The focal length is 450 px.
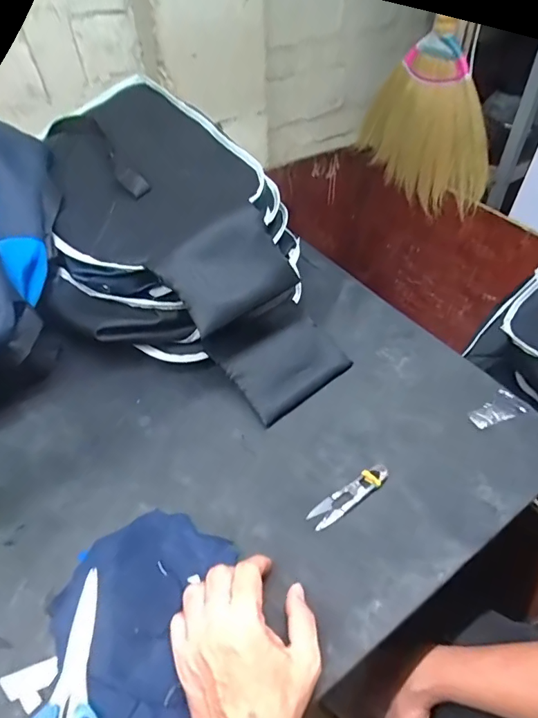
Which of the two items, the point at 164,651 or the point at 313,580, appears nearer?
the point at 164,651

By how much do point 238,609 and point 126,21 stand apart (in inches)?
50.81

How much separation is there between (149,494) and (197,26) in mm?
1155

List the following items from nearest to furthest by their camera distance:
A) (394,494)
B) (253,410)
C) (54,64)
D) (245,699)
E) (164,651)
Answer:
(245,699), (164,651), (394,494), (253,410), (54,64)

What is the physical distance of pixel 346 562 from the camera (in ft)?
1.431

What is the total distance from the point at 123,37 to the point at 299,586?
1.283 m

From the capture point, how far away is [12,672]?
386mm

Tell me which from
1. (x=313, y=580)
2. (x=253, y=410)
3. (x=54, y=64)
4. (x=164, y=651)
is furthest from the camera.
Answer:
(x=54, y=64)

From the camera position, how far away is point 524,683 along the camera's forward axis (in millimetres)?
427

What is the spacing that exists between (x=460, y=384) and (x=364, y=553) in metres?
0.260

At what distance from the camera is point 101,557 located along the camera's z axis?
44.2cm

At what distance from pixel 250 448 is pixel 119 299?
253 mm

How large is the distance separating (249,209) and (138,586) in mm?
434

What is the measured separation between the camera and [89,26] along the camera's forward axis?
1.054 metres

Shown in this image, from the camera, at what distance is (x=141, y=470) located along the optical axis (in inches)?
20.47

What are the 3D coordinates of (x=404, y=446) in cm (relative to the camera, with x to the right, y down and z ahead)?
(15.7, 10.2, 51.9)

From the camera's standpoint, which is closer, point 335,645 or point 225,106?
point 335,645

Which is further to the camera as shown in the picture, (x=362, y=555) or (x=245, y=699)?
(x=362, y=555)

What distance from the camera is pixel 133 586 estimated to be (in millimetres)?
423

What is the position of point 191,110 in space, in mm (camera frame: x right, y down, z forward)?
(-125, -403, 724)

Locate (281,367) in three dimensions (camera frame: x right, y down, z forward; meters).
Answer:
(0.017, 0.011, 0.583)

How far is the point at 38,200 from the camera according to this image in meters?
0.615

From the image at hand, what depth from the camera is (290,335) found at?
0.613 m
